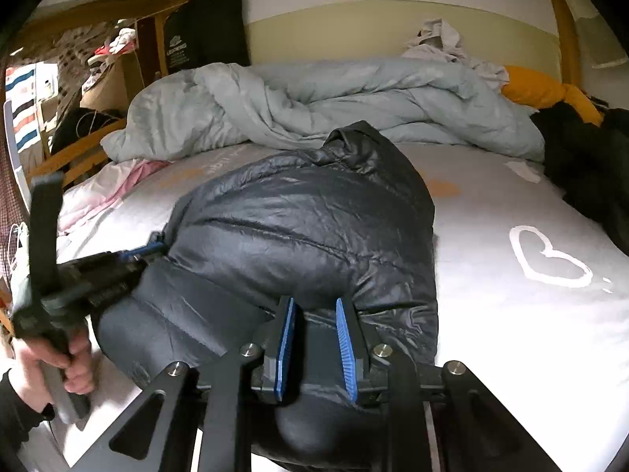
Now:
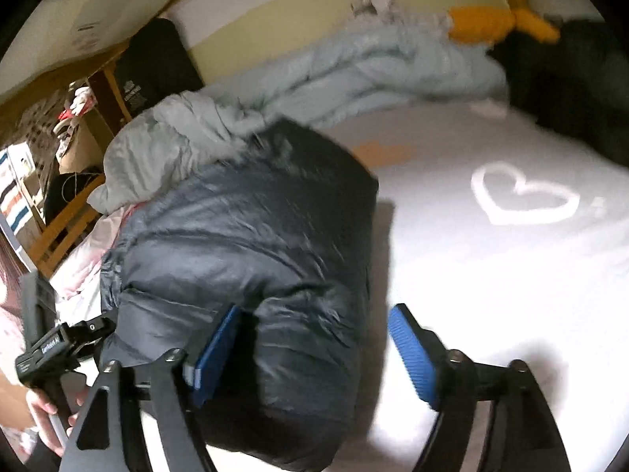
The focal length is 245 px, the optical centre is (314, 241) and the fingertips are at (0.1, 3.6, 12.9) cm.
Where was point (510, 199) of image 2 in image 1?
[539, 259]
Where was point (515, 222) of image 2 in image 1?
[544, 280]
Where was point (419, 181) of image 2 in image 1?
[462, 221]
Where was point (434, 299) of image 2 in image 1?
[473, 333]
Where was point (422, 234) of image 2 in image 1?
[464, 271]
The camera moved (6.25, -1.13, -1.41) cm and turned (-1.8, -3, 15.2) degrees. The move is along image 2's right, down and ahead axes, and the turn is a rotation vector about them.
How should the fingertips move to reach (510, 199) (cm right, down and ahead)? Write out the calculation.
Same point in image 1: (539, 259)
Lens distortion: too large to triangulate
Depth ~ 19.2 cm
Right of the camera ~ 20.4 cm
Down from the camera ~ -4.4 cm
From the fingertips = (right, down, depth) - fingertips = (20.4, -4.4, 19.2) - (0.1, 3.6, 12.9) = (20.3, -8.0, 6.3) cm
Is that point where the fingertips would close? no
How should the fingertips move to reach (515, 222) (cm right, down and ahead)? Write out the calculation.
Same point in image 1: (544, 280)
Lens distortion: too large to triangulate
Depth ~ 17.1 cm
Right of the camera ~ 18.8 cm
Down from the camera ~ -1.8 cm
From the fingertips = (right, down, depth) - fingertips = (18.8, -1.8, 17.1) - (0.1, 3.6, 12.9) = (18.7, -5.4, 4.2) cm
Is that point where the fingertips would close? no
